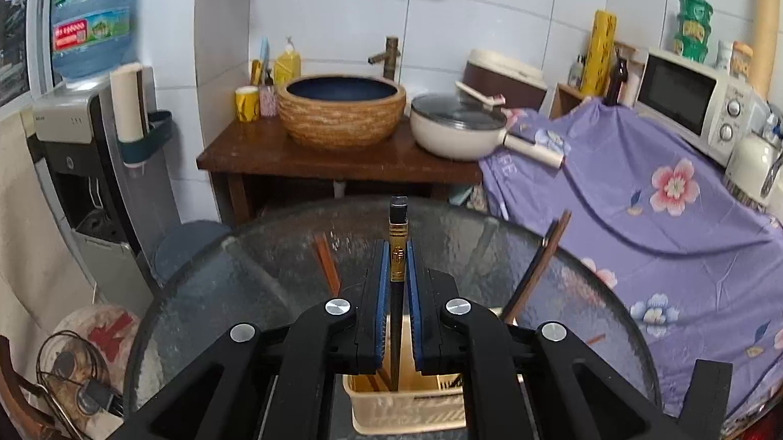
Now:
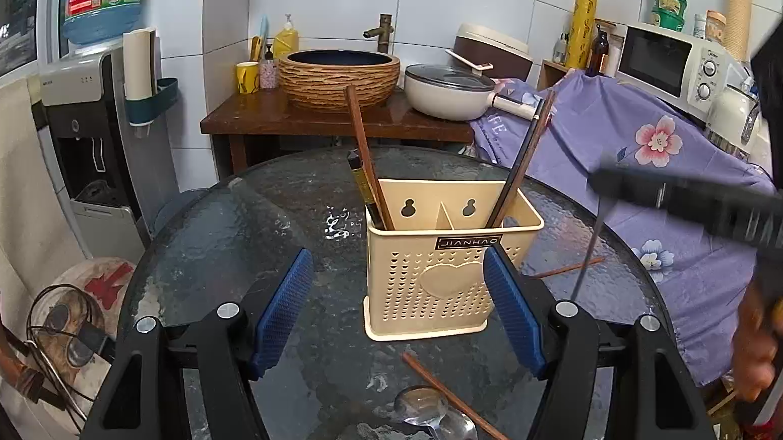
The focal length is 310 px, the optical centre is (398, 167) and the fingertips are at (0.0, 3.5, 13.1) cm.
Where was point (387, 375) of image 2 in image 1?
out of view
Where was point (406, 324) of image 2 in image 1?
[393, 419]
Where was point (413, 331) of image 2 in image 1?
[399, 426]
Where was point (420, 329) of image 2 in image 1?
[406, 424]
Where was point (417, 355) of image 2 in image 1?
out of view
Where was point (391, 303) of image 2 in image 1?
[378, 404]
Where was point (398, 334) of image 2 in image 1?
[384, 428]
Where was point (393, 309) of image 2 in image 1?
[380, 408]
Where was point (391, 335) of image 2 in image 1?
[377, 429]
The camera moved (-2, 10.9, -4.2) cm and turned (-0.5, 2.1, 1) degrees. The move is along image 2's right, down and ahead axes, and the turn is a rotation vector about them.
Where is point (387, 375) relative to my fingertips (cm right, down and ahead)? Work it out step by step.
Same point in image 1: out of view, so can't triangulate
Estimated depth ≈ 25.1 cm
Right of the camera ≈ -1.1 cm
Down from the camera ≈ 20.2 cm
From the fingertips = (right, down, depth) - fingertips = (-1.1, 20.2, 25.1) - (0.0, 3.5, 13.1) = (-1.1, 16.7, 12.0) cm
Is that point where the fingertips would close? no
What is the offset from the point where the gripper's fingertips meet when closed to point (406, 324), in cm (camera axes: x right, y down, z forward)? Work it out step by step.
Same point in image 1: (393, 419)
Lens distortion: too large to triangulate
Estimated depth ≈ 27.9 cm
Right of the camera ≈ 0.8 cm
Down from the camera ≈ 15.7 cm
From the fingertips = (right, down, depth) - fingertips = (0.8, 15.7, 27.9) - (0.0, 3.5, 13.1) = (0.8, 12.2, 14.8) cm
Is that point where the fingertips would close? no
